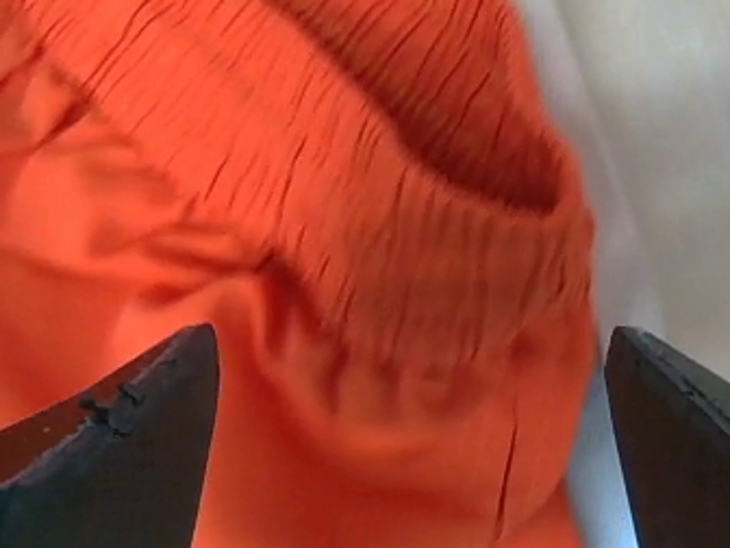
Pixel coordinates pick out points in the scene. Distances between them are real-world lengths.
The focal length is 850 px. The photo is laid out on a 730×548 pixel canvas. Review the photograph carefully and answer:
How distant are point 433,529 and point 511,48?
107 mm

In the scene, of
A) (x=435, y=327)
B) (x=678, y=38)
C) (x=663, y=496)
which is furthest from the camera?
(x=678, y=38)

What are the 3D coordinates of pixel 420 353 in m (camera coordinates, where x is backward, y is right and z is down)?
(-0.178, 0.012, 0.017)

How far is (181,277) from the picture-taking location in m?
0.187

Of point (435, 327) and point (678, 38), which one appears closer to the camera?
point (435, 327)

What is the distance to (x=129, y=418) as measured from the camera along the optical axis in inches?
4.31

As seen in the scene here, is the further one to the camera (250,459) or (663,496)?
(250,459)

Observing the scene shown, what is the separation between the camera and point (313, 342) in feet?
0.589

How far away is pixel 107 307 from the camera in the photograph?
19.2 cm

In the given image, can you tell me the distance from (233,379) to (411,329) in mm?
39

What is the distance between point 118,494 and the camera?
105 millimetres

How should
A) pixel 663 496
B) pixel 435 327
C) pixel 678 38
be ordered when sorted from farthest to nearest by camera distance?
pixel 678 38
pixel 435 327
pixel 663 496

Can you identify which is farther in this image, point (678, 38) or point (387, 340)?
point (678, 38)

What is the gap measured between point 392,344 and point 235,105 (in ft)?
0.202

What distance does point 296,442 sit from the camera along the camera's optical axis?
18.4cm

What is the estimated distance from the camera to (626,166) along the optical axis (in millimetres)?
234

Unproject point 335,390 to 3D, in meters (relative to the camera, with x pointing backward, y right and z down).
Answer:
(-0.180, -0.006, 0.024)

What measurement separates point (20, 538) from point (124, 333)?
110 millimetres

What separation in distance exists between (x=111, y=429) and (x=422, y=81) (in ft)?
0.369

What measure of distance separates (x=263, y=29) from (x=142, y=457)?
105 millimetres

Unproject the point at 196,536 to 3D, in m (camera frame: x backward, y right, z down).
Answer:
(-0.181, -0.035, 0.055)

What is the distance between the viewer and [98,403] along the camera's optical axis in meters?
0.111

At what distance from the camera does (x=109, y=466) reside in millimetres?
103
